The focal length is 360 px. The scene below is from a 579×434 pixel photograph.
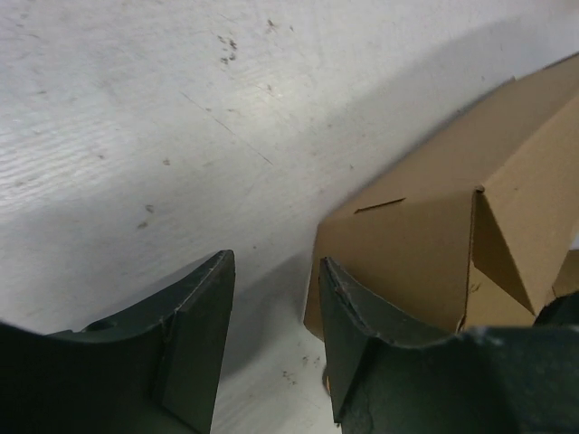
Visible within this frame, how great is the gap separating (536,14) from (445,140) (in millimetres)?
214

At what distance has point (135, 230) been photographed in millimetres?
134

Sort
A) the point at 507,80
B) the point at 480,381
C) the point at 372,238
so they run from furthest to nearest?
1. the point at 507,80
2. the point at 372,238
3. the point at 480,381

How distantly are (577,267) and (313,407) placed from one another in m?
0.278

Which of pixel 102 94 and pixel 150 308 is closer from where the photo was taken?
pixel 150 308

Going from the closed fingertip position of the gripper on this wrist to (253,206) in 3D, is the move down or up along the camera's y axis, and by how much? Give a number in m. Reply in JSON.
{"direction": "up", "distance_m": 0.024}

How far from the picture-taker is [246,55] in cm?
15.7

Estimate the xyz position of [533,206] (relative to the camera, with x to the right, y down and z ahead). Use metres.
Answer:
(0.079, -0.005, 0.114)

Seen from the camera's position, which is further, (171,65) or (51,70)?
(171,65)

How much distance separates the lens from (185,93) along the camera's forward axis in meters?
0.143

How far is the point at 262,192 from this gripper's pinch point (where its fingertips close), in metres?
0.033

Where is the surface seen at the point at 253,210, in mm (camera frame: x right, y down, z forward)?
(-15, -5, 160)

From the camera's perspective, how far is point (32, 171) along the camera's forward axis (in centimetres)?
11.7

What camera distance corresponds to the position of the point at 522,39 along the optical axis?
0.286m

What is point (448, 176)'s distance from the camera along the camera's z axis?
4.91 inches

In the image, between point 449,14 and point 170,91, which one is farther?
point 449,14

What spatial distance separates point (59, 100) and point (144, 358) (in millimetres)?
103

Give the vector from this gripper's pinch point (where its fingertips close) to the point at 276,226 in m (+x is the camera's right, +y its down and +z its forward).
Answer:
(0.000, -0.015, 0.017)

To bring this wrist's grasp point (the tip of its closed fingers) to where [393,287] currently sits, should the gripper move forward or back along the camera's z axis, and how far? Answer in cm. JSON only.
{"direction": "back", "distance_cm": 2.6}

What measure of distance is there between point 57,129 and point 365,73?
151mm

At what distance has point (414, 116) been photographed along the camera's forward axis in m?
0.217

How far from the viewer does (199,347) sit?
0.315 ft

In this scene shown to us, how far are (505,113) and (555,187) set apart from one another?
0.062m

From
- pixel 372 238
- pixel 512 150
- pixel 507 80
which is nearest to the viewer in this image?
pixel 512 150

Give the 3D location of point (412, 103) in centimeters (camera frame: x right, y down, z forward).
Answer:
(7.6, -7.2, 21.6)

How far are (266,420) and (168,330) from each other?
11.5cm

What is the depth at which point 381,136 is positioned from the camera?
0.202 metres
